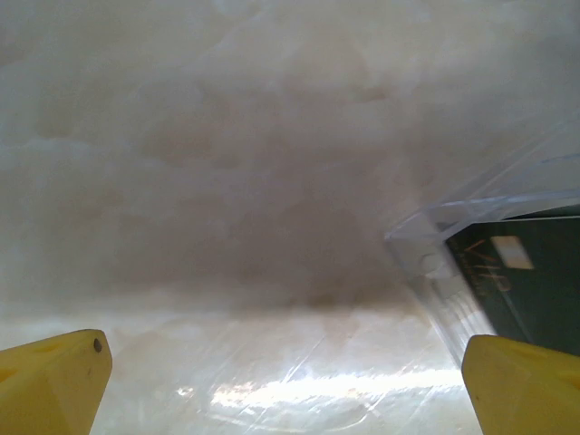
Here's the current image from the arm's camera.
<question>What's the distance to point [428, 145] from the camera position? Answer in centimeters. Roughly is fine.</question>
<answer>Around 13 centimeters.</answer>
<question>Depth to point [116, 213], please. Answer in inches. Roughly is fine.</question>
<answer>Around 5 inches.</answer>
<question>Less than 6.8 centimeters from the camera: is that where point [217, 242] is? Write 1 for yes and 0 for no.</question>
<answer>0</answer>
